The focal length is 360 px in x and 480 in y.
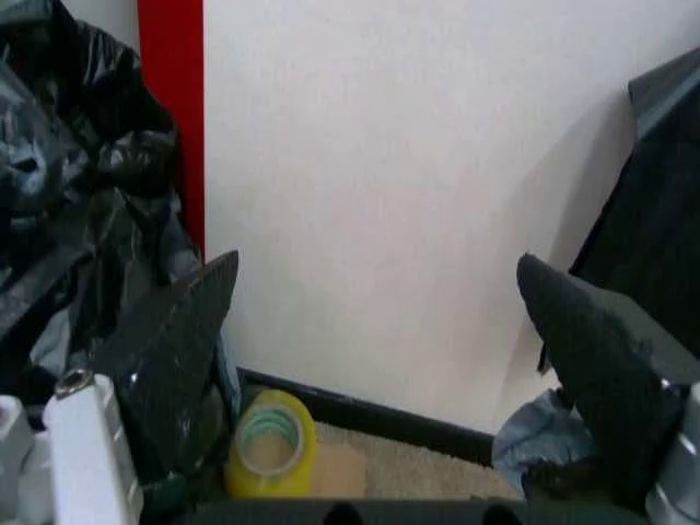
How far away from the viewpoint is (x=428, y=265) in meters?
0.47

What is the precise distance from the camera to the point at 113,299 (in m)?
0.30

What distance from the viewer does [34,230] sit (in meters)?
0.28

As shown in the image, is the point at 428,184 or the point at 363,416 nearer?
the point at 428,184

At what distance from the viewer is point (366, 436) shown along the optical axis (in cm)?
60.9

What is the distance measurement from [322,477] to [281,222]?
264 millimetres

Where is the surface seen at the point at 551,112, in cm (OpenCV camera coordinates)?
(22.6, -13.0, 39.5)

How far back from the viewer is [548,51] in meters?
0.38

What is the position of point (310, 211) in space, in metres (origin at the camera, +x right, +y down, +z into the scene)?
(-0.052, -0.054, 0.461)

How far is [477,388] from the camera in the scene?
53.3 centimetres

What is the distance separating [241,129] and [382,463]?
43.9 centimetres

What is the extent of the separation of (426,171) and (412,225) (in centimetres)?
5.4

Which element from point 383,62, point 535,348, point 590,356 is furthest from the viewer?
point 535,348

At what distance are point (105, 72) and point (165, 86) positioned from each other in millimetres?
107

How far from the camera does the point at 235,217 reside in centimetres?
47.4

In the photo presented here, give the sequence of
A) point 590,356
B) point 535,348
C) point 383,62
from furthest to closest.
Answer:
point 535,348 → point 383,62 → point 590,356

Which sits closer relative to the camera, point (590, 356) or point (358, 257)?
point (590, 356)

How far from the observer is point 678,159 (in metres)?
0.35

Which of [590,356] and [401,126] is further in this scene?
[401,126]

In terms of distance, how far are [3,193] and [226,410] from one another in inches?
9.39

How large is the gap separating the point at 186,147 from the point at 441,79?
15.85 inches

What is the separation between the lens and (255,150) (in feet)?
1.45

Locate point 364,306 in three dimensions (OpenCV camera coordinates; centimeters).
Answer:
(2.1, 4.2, 49.8)
